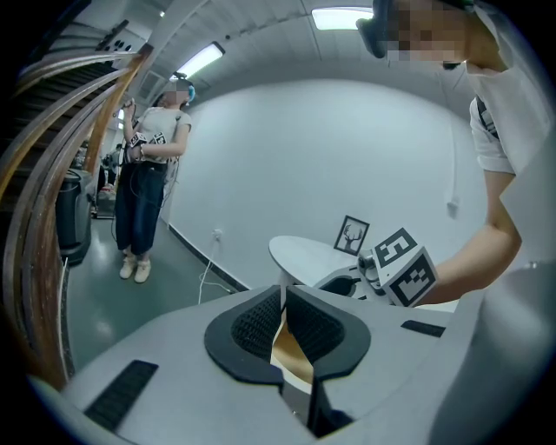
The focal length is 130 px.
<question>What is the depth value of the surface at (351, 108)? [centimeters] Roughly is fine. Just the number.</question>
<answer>76</answer>
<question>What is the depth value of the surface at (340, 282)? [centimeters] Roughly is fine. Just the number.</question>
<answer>21</answer>
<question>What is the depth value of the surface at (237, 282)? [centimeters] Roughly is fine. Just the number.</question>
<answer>112</answer>
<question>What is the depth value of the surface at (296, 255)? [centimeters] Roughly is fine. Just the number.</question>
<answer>45</answer>
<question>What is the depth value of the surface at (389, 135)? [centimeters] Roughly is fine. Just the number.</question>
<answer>66</answer>
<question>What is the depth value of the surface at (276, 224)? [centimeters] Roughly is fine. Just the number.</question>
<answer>99</answer>
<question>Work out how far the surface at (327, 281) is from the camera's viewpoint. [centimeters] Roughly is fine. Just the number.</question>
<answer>22</answer>
